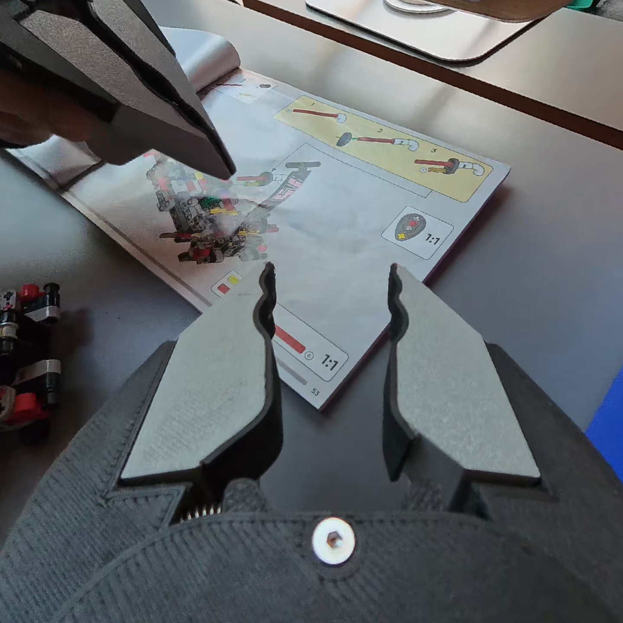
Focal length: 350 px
Prompt: I need the actual distance from pixel (x=119, y=337) to pixel (x=519, y=120), not the on-screen one.
Response: approx. 12.2 inches

Prompt: What is the distance between the camera and pixel (x=397, y=479)?
Response: approx. 5.9 inches

Prompt: What's the camera's distance to pixel (x=331, y=508)?
Response: approx. 5.8 inches

Prompt: How far away from the viewer does pixel (x=509, y=231) sit?
Response: approx. 8.0 inches

Prompt: From where this photo was taken, how far away is pixel (x=181, y=76)?
Response: approx. 7.6 inches

Prompt: Check: pixel (x=519, y=120) nearer than 4.5 inches to camera? Reply YES or NO.
Response: NO

Prompt: Please estimate how far pixel (x=331, y=508) lies from pixel (x=397, y=479).
Response: approx. 1.2 inches

Prompt: Next: pixel (x=377, y=493) or pixel (x=119, y=337), which is closer to the camera?
Response: pixel (x=377, y=493)

